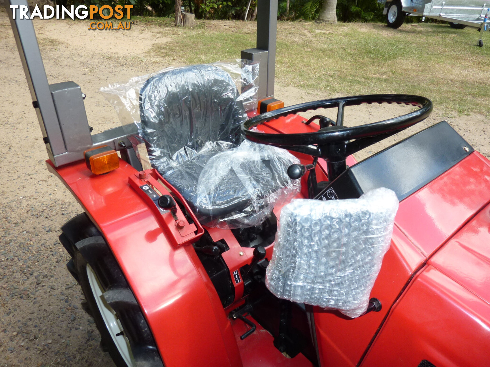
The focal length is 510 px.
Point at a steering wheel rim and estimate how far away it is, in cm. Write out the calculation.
Pixel: (338, 133)
Edges: (247, 138), (430, 113)
Span in pixels = √((430 − 247)² + (138 − 113)²) = 185 px
True span ≈ 41.0 cm
Distance from the camera = focal length × true span / span in pixels = 510 × 41.0 / 185 = 113.0 cm
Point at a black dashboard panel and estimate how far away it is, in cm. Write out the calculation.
Pixel: (403, 165)
Edges: (316, 197), (465, 141)
Span in pixels = √((465 − 316)² + (197 − 141)²) = 159 px
True span ≈ 35.2 cm
Distance from the camera = focal length × true span / span in pixels = 510 × 35.2 / 159 = 112.9 cm
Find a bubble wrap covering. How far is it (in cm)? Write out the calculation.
Pixel: (332, 250)
Edges: (277, 296), (396, 196)
Span in pixels = √((396 − 277)² + (296 − 196)²) = 155 px
True span ≈ 28.8 cm
Distance from the camera = focal length × true span / span in pixels = 510 × 28.8 / 155 = 94.8 cm
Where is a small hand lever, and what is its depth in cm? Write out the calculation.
Pixel: (298, 171)
Edges: (287, 174), (314, 165)
Span in pixels = √((314 − 287)² + (174 − 165)²) = 28 px
True span ≈ 5.9 cm
Distance from the camera = focal length × true span / span in pixels = 510 × 5.9 / 28 = 107.5 cm
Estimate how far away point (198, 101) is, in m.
1.576
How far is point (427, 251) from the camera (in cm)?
104.3
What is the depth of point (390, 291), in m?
1.028
